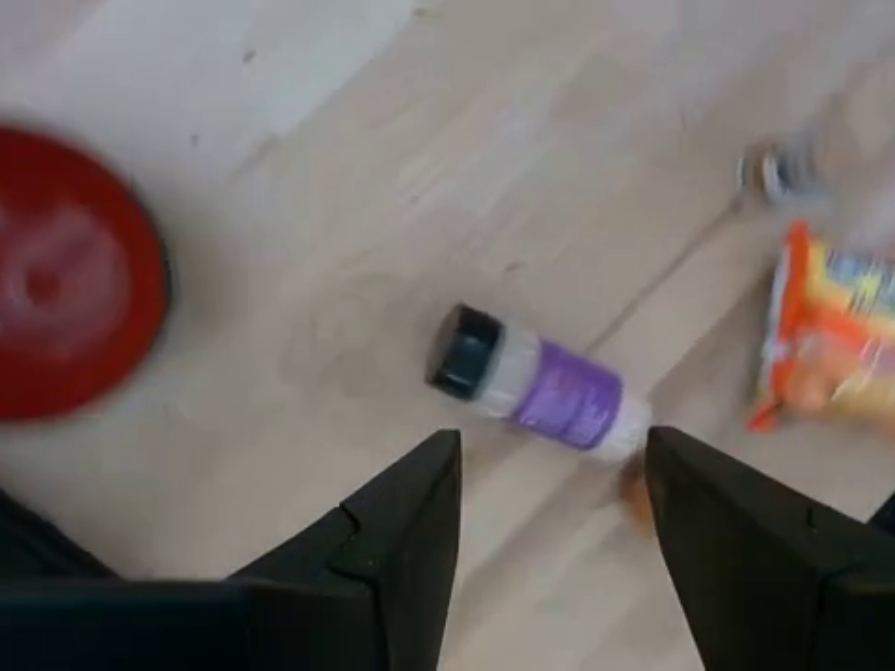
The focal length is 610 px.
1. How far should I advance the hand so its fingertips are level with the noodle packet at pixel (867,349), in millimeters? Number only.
204
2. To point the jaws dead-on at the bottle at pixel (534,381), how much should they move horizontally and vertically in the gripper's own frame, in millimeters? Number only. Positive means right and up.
9, -60
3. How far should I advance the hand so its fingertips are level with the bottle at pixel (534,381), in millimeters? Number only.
167
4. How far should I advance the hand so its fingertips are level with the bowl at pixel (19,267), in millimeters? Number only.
139
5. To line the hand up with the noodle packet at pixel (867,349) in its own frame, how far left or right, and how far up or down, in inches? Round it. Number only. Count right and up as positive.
7, -2
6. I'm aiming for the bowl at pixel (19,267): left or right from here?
left
